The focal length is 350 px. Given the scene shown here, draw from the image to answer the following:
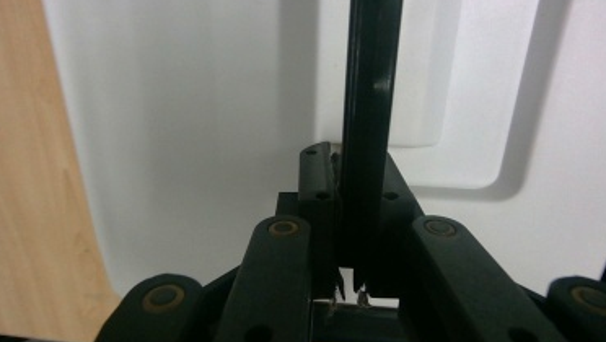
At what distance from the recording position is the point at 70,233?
1.205ft

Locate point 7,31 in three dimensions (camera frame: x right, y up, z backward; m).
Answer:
(-0.240, 0.113, -0.286)

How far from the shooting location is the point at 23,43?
0.288 m

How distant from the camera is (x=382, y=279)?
82 millimetres

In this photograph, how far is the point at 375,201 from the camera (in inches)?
3.02

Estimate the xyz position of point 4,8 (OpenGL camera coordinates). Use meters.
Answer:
(-0.237, 0.129, -0.279)

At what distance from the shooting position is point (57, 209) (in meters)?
0.356

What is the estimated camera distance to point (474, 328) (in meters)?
0.051

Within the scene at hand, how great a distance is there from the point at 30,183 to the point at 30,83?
0.333 ft

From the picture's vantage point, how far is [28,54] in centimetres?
29.2

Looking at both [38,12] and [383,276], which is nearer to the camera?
[383,276]

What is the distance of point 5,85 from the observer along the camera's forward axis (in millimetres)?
305

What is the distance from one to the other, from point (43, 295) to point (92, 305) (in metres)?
0.057

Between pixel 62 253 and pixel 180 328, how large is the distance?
407mm

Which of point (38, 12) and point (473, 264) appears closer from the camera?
point (473, 264)

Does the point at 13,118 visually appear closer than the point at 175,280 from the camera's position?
No

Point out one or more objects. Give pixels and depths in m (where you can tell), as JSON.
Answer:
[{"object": "wooden table", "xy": [13, 168], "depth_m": 0.339}, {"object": "recessed white lid", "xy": [209, 113]}]
